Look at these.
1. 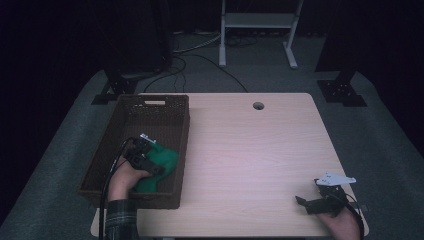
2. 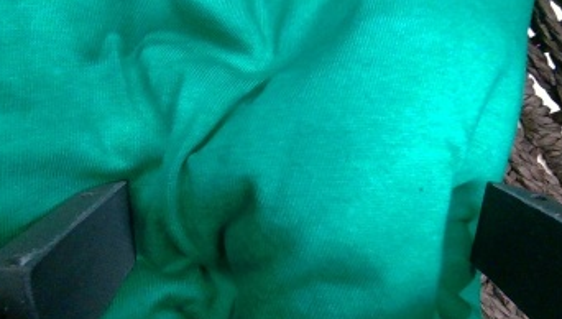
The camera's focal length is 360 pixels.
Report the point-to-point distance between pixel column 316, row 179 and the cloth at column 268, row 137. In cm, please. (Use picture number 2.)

1.3 centimeters.

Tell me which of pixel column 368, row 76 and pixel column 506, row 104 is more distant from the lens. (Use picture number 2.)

Pixel column 506, row 104.

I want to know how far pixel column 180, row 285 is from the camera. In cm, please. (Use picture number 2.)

7.8 centimeters.

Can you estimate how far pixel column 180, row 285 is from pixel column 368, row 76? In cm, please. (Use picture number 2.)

6.0 centimeters.

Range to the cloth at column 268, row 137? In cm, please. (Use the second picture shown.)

7.0 centimeters.

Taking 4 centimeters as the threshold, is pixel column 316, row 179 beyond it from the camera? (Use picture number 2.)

Yep.

